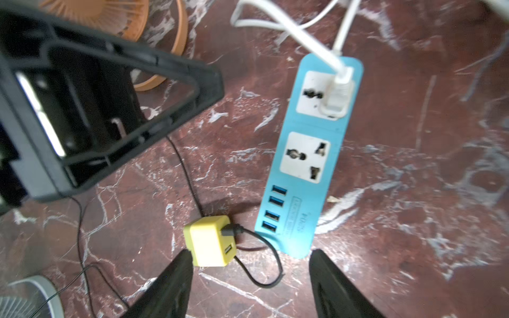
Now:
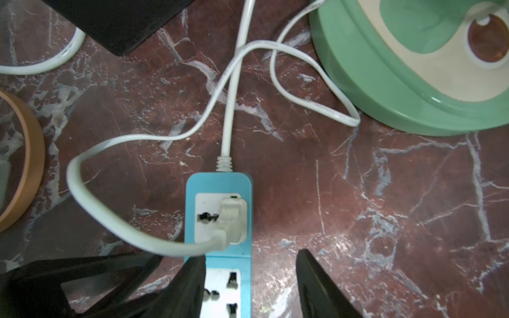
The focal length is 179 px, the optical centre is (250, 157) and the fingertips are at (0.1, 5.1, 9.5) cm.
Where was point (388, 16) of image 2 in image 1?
out of view
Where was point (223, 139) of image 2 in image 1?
[337, 38]
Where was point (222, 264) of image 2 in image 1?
[315, 134]
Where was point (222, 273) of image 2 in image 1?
[313, 141]
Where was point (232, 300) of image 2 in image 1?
[317, 164]
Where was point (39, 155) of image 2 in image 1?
[183, 36]
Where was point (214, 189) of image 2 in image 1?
[324, 70]
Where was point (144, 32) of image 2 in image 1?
out of view
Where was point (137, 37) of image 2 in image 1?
out of view
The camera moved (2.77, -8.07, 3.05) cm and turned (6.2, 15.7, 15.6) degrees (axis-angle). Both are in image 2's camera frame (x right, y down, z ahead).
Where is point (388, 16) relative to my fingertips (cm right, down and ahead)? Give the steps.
In image 1: out of view, so can't triangulate
Depth ≈ 13.7 cm
Right of the camera ≈ 10.6 cm
Down from the camera ≈ -10.1 cm
From the fingertips = (right, down, depth) − fingertips = (10.6, -10.1, 13.7) − (0.1, 5.1, 9.5) = (10.5, -15.2, 4.2) cm
Between the fingers? no
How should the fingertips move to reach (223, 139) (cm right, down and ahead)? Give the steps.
In image 1: (337, 38)
Lens distortion: small, but non-square pixels can throw off triangulation
Depth ≈ 15.4 cm
Right of the camera ≈ -2.4 cm
Down from the camera ≈ -1.4 cm
From the fingertips = (right, down, depth) − fingertips = (-2.4, -1.4, 15.4) − (0.1, 5.1, 9.5) = (-2.5, -6.5, 5.9) cm
Between the fingers? no
